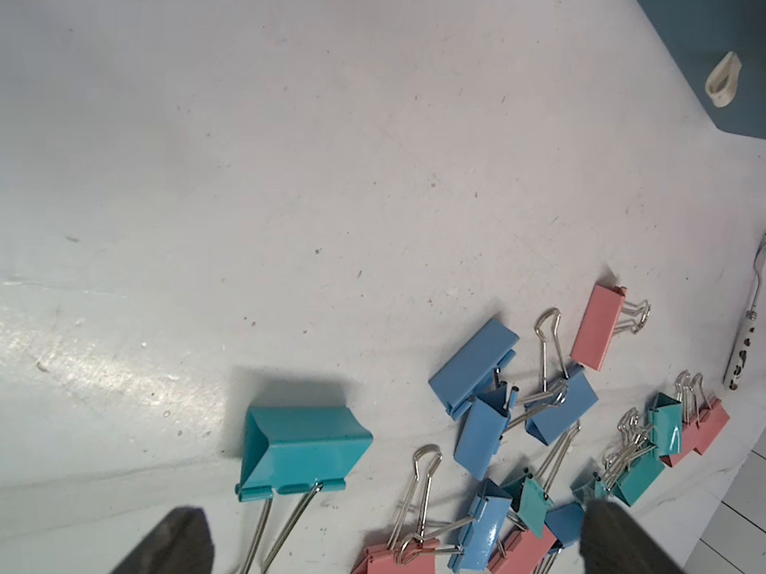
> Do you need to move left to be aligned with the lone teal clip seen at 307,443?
Yes
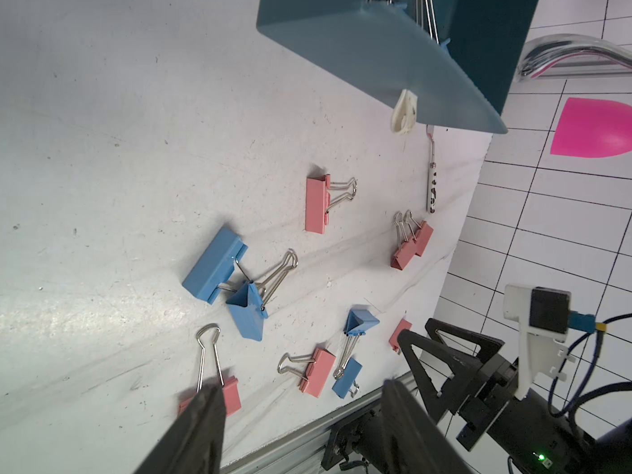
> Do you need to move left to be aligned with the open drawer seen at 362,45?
No
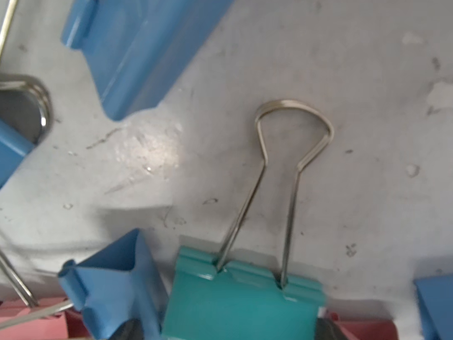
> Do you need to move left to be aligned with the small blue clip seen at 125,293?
Yes
